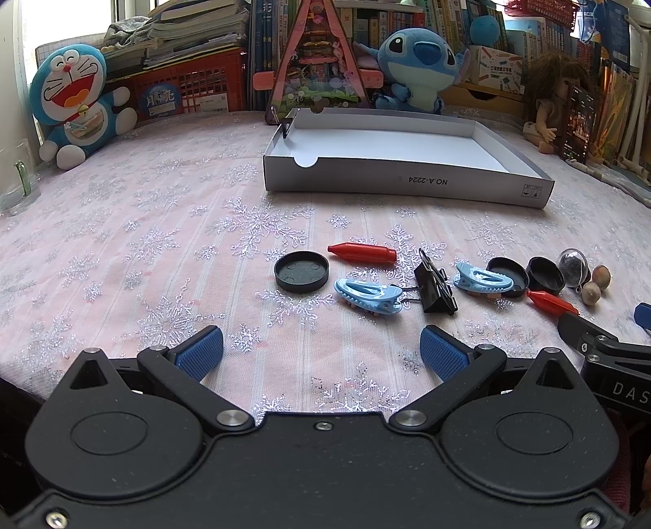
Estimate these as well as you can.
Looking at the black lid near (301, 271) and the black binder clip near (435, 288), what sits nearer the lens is the black binder clip.
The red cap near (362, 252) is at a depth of 19.9 centimetres.
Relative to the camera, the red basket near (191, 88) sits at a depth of 51.2 centimetres.
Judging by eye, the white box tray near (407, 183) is 26.4 centimetres from the camera.
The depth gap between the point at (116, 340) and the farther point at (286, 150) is 20.0 centimetres.
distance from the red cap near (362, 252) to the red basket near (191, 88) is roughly 55.1 centimetres
